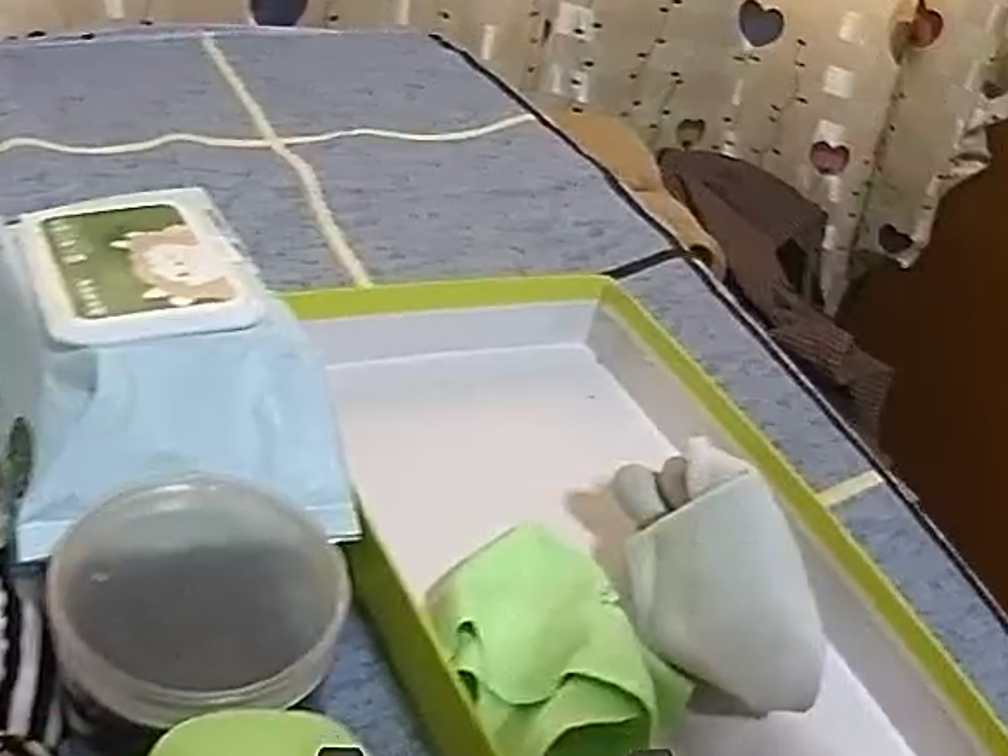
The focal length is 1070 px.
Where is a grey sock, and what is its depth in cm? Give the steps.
Position in the image: (727, 573)
Endpoints: (683, 451), (749, 710)
Size in pixels = sqrt((749 - 683)**2 + (710 - 451)**2) = 267 px
True size ~ 8.2 cm
Depth = focal length * true size / size in pixels = 1070 * 8.2 / 267 = 32.9 cm
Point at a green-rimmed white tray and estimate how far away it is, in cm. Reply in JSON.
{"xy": [839, 564], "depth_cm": 34.7}
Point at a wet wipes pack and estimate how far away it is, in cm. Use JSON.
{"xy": [147, 357], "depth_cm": 27.4}
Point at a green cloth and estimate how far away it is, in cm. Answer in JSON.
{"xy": [545, 642], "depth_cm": 30.4}
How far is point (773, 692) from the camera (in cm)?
29.6
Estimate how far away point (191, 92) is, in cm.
56.2
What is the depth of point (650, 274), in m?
0.50
